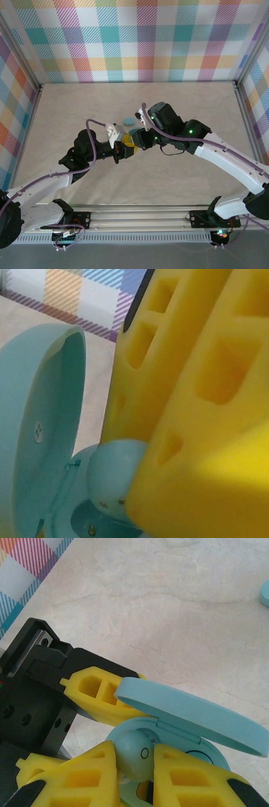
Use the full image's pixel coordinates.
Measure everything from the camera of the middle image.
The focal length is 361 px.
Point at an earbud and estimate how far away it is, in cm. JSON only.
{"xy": [115, 475], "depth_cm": 6.1}
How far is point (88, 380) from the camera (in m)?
0.579
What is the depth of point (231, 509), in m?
0.051
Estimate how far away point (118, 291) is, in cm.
74.2
